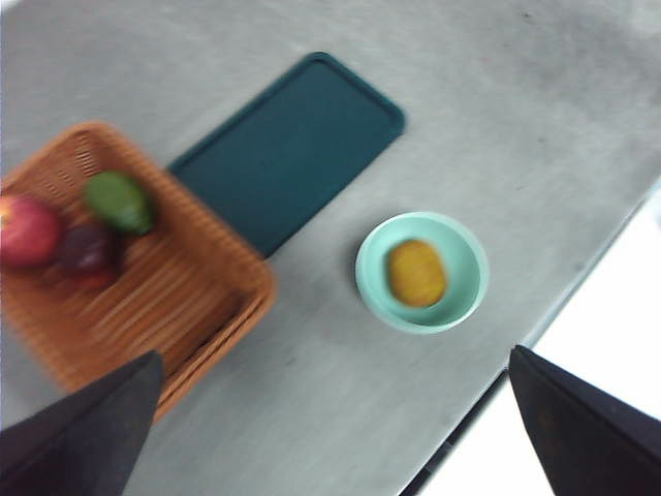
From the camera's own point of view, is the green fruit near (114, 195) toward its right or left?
left
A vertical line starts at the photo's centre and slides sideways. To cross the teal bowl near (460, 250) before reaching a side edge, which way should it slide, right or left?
right
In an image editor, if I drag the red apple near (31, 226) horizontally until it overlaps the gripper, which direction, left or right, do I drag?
right
